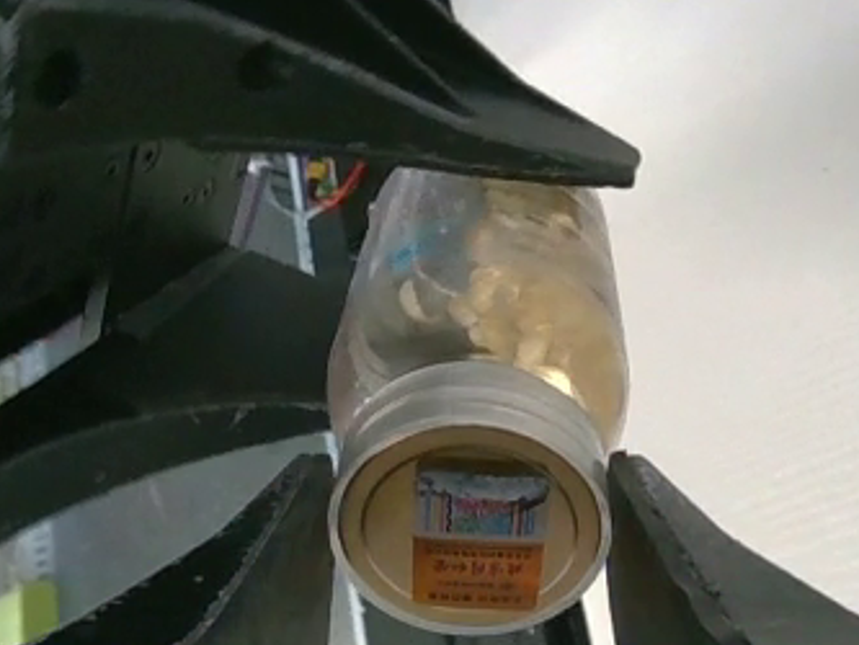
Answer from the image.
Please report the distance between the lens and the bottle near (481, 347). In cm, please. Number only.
14.8
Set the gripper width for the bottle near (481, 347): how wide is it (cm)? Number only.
4.7
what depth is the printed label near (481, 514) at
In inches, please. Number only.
5.3
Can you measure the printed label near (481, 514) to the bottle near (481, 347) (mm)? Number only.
26
